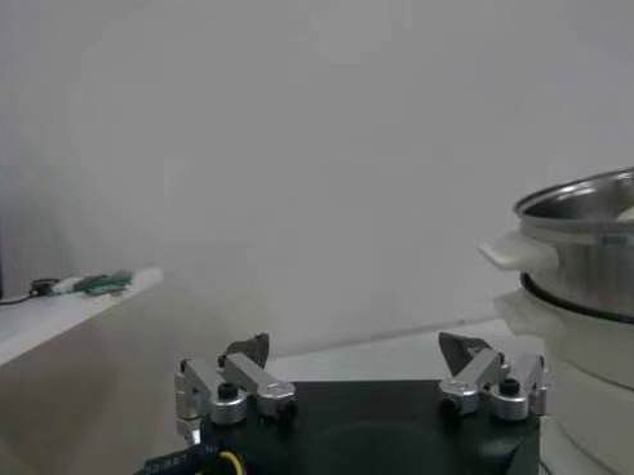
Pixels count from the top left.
**Question:** Not the pixel distance, the real one: how far is the spot at pixel (360, 36) from the spot at pixel (406, 267)?
**Answer:** 36.8 cm

**Question:** distance from camera to the spot at pixel (406, 267)?
**Answer:** 69.4 cm

**Question:** Need the farther of the spot at pixel (518, 248) and the spot at pixel (360, 36) from the camera.
**Answer:** The spot at pixel (360, 36)

**Question:** camera to the spot at pixel (335, 176) distance pls
**Answer:** 68.6 cm

